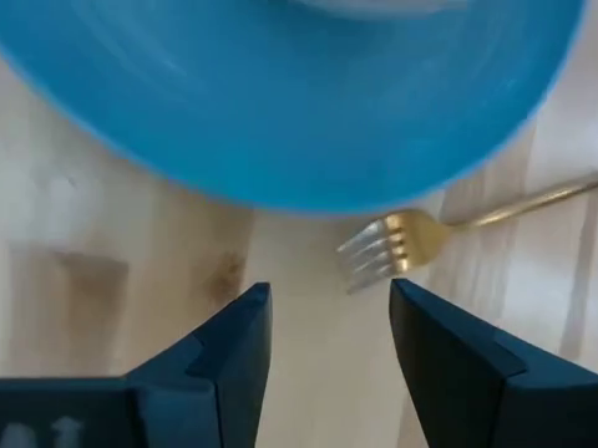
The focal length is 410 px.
Input: State the distance between the gripper fingertips and the plate seen at (x=300, y=110). Give it in millimeters. A rough figure will do. Answer in JSON.
Output: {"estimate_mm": 86}
Input: Work out how the tool tip must move in its own frame to touch the handle seen at (x=563, y=192). Give it in millimeters. A rough figure will do. Answer in JSON. Use signs: + is right and down and forward.
Output: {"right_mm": 133, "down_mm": -1, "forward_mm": 110}
Input: Please report the distance between the fingertips and the gold fork. Give it in millimeters. A rough figure will do. Answer in JSON.
Output: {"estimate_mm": 84}
